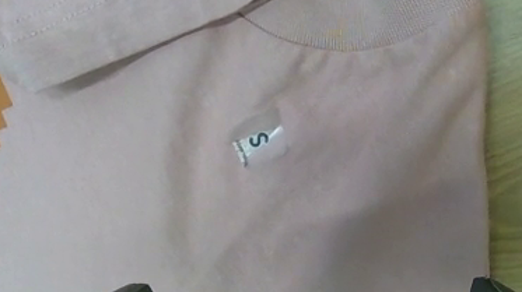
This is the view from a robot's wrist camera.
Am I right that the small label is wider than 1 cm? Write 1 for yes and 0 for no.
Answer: 1
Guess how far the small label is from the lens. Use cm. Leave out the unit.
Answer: 20.5
